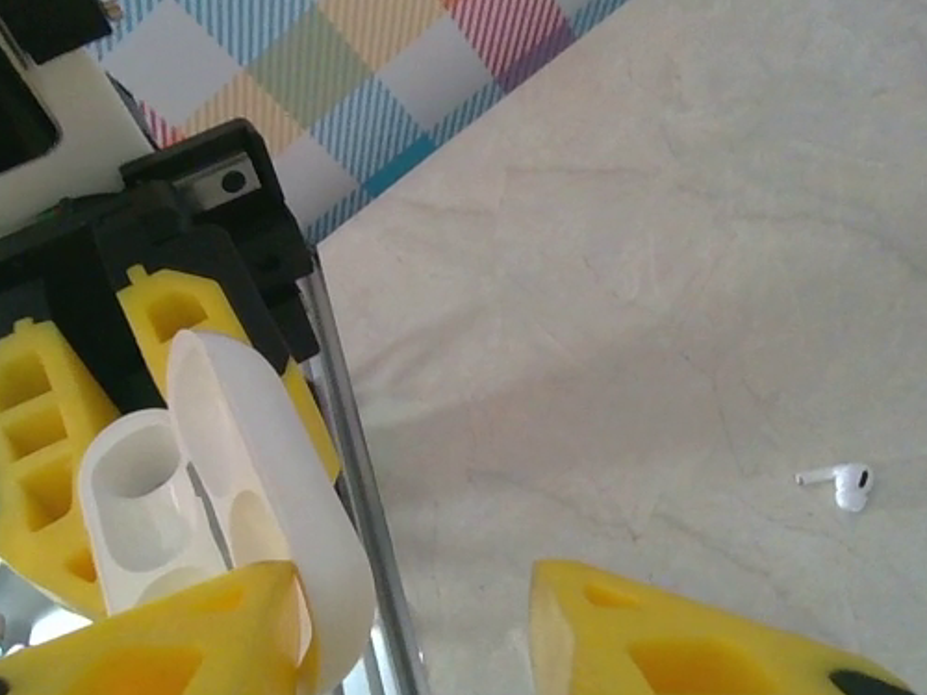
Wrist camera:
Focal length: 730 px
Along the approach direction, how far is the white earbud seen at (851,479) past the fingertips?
20.7 centimetres

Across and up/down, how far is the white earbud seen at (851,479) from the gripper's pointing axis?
21.0 centimetres to the right and 14.3 centimetres down

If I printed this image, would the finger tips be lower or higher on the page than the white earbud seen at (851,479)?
lower

